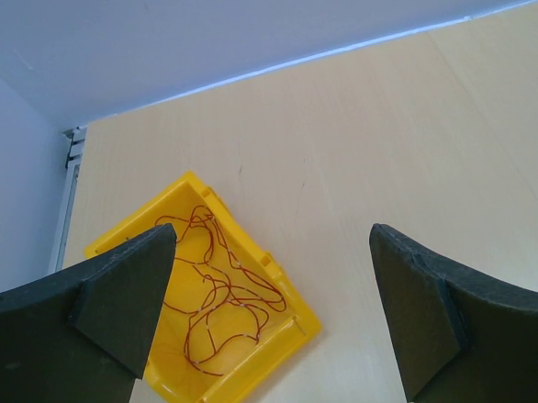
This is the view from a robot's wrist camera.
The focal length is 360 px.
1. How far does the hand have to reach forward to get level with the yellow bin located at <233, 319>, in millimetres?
36
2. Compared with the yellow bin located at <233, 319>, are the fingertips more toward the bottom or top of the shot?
top
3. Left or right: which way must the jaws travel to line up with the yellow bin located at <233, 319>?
left
